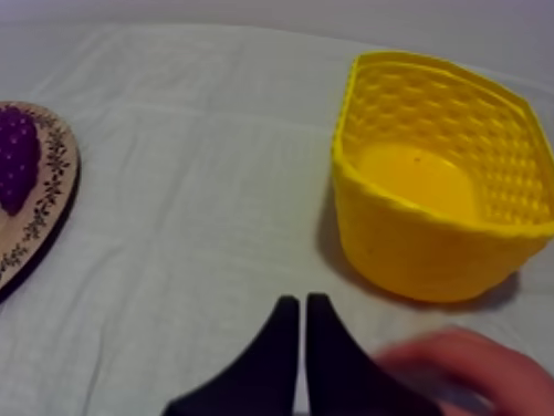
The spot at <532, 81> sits 0.601 m from the camera.
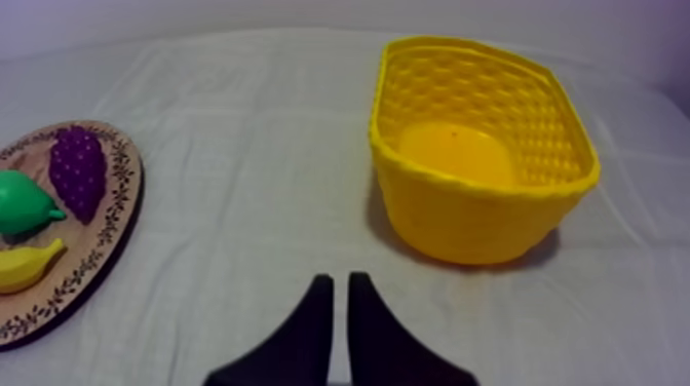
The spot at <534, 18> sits 0.585 m from the camera.
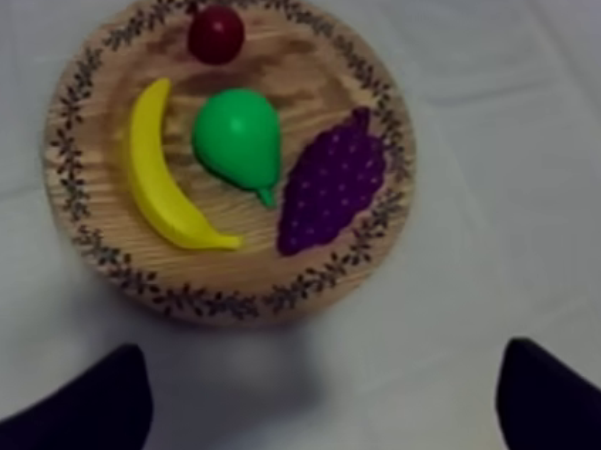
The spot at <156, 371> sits 0.377 m from the camera.
